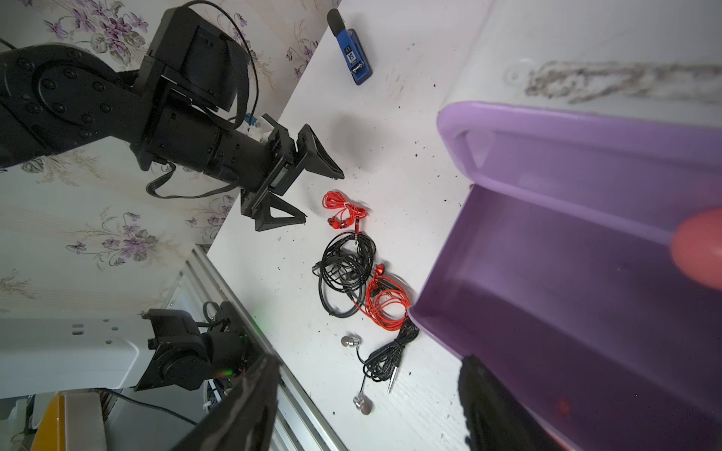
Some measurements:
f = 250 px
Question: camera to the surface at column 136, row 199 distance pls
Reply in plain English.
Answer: It's roughly 513mm from the lens.

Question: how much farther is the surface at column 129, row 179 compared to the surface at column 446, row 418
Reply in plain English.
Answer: 236mm behind.

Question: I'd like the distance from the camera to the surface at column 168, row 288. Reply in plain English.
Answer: I'd say 612mm.

